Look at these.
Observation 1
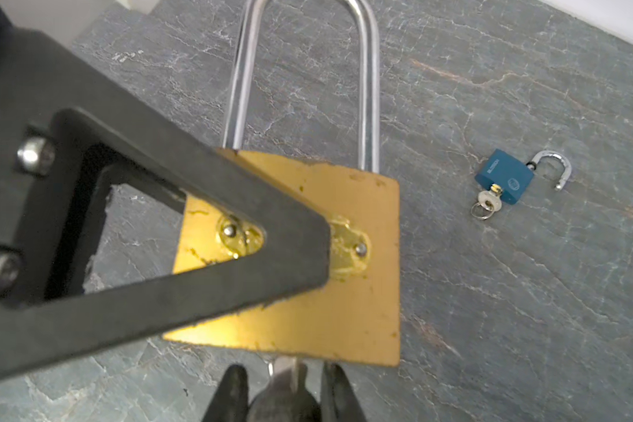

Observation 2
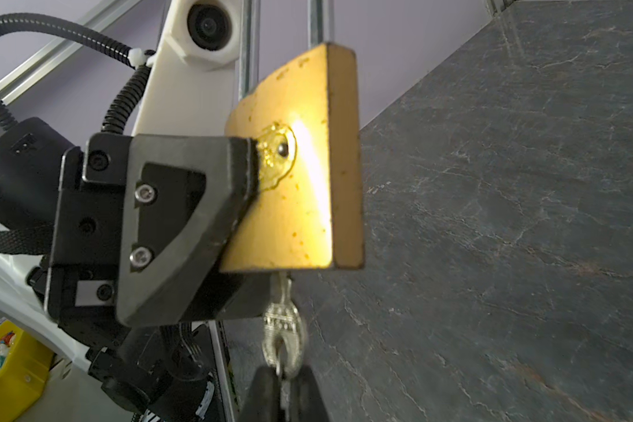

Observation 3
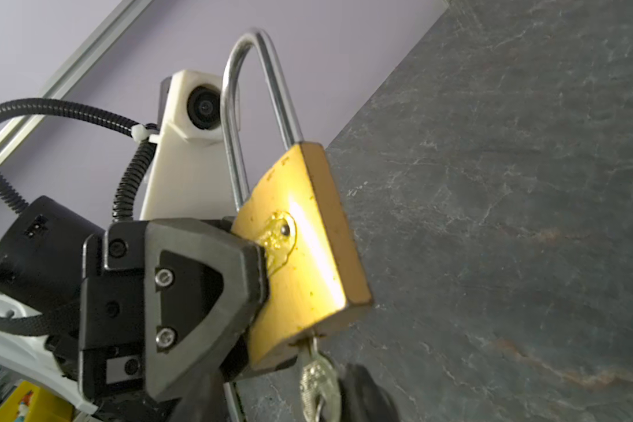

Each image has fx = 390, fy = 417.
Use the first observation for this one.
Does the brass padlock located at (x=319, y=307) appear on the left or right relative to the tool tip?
right

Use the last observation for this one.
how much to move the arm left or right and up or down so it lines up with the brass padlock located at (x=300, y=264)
0.6cm right and 1.9cm up

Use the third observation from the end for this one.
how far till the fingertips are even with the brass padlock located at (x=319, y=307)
approximately 0.6cm

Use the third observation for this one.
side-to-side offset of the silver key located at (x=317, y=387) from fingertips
0.9cm right

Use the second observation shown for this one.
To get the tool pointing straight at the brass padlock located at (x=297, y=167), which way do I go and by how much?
0.5cm right and 4.9cm up

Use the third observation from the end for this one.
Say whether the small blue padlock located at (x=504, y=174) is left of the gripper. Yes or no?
no

